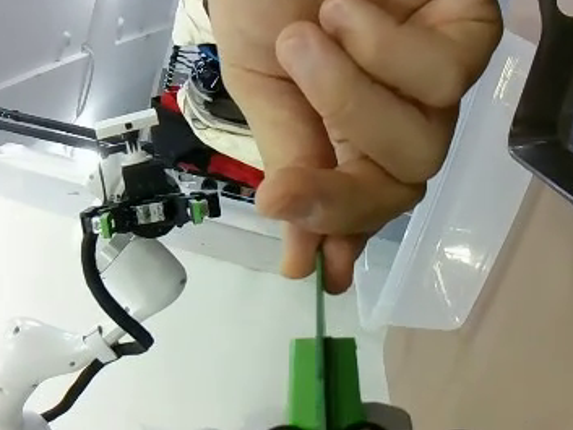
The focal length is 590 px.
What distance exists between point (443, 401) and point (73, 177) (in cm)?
182.1

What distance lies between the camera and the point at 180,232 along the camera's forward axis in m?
1.973

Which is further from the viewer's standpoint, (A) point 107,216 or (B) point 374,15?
(A) point 107,216

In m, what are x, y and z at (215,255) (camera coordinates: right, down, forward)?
(-0.232, 0.131, 1.884)

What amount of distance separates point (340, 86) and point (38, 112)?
3.743 metres

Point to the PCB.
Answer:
(320, 323)

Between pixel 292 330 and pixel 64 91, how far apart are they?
2750 mm

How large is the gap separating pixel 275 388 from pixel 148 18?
433.8 centimetres

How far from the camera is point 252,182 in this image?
202.9cm

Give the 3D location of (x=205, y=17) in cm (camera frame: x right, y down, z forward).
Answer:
(-24.5, -58.8, 166.5)

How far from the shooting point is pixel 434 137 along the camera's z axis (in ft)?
0.583

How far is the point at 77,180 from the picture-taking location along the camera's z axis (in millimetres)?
2073

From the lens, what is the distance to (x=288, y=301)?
1879mm

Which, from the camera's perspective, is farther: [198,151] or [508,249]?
[198,151]

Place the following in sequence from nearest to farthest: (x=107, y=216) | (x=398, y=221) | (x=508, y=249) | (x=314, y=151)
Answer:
(x=314, y=151)
(x=508, y=249)
(x=107, y=216)
(x=398, y=221)

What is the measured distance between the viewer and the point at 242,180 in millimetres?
2074

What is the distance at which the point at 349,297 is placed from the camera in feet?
6.145

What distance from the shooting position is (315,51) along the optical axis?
0.169 metres
